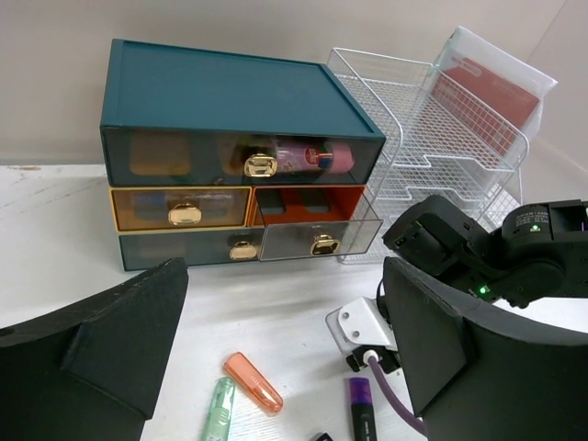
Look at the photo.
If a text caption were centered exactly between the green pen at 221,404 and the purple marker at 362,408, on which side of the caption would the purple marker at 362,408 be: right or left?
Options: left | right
right
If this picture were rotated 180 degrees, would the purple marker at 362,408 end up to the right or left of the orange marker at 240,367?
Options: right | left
left
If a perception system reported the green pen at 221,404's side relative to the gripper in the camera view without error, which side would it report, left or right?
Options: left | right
left
